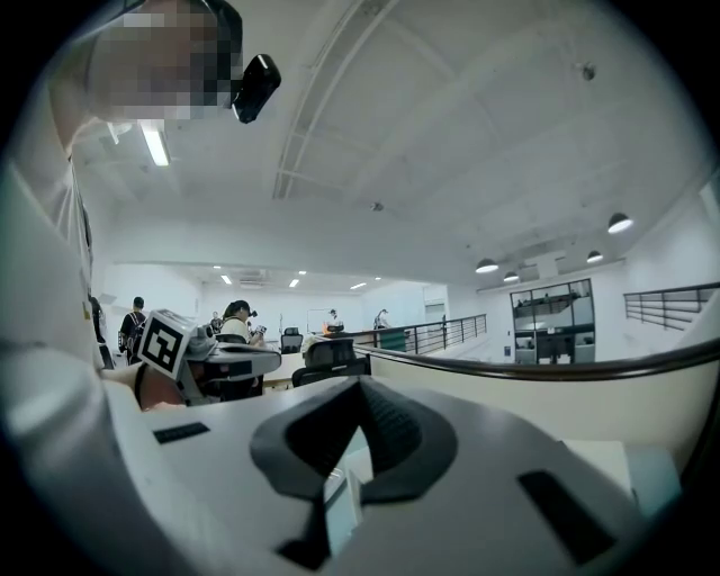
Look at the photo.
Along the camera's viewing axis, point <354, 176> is 2.52 metres out.
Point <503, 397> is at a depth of 0.48 metres.
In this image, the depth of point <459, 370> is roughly 0.67 metres.
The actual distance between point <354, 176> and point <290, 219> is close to 1.32 metres.
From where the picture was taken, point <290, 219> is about 2.69 metres away.
